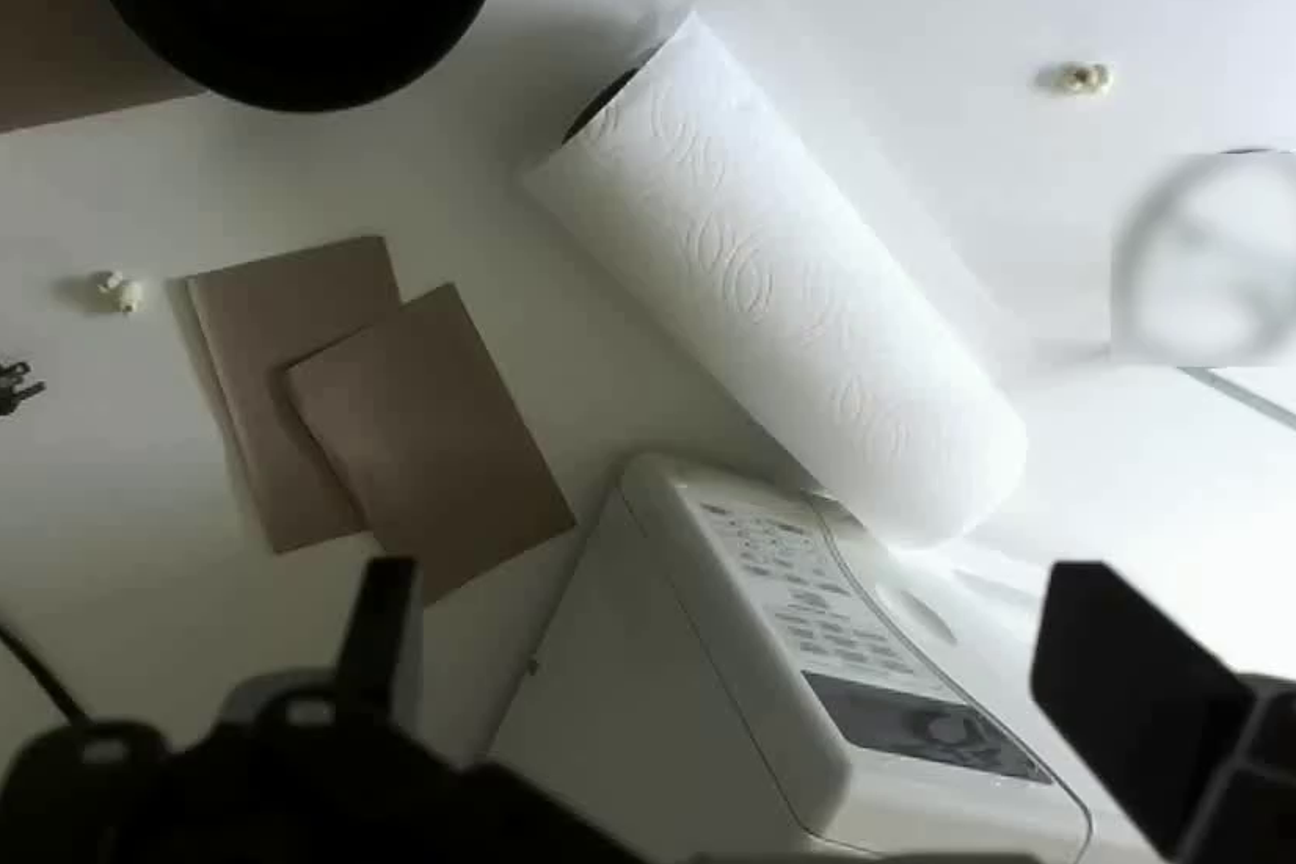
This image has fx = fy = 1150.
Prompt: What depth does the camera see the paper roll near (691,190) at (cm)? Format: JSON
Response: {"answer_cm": 51.5}

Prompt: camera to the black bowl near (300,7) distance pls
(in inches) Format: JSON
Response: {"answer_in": 21.2}

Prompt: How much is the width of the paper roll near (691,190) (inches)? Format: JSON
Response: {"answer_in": 3.9}

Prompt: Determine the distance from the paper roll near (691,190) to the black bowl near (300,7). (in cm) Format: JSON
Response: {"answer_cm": 20.2}

